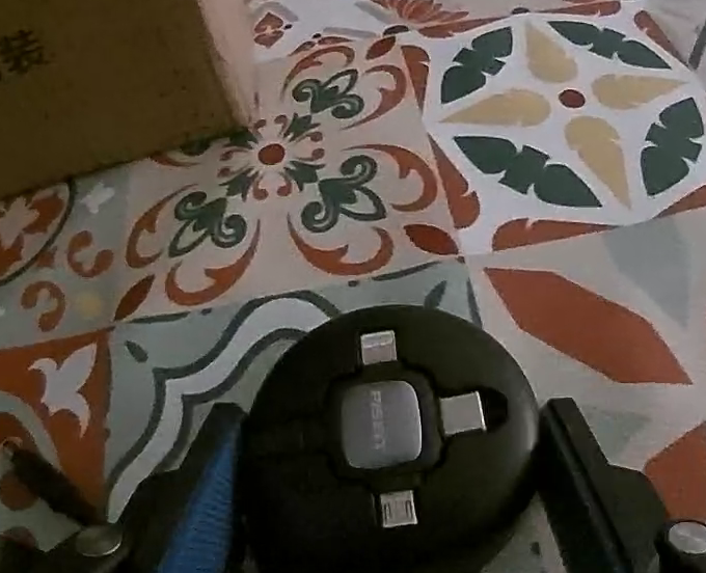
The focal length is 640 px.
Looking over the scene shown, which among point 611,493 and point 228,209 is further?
point 228,209

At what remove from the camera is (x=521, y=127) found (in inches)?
6.80

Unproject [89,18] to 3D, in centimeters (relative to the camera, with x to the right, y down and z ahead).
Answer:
(-6.9, -6.8, 14.5)

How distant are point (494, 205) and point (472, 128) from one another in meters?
0.029

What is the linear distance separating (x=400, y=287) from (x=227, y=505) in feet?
0.228

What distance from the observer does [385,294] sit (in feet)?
0.493

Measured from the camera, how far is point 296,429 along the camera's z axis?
0.107 m

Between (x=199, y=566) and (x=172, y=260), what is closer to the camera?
(x=199, y=566)

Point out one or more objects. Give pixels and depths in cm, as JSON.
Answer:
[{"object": "round black multi-plug adapter", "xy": [391, 449], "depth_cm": 10.1}]

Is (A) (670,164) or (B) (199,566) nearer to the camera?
(B) (199,566)

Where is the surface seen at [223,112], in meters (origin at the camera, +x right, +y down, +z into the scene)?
(-0.038, -0.051, 0.181)

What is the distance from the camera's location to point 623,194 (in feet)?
0.504

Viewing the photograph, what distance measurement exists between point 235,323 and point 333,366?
4.8 centimetres

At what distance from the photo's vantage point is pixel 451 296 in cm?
14.6

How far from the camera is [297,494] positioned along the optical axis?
3.96 inches

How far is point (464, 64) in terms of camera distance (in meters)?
0.192

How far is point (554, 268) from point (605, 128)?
5.2 cm

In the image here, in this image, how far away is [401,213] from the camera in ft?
0.533
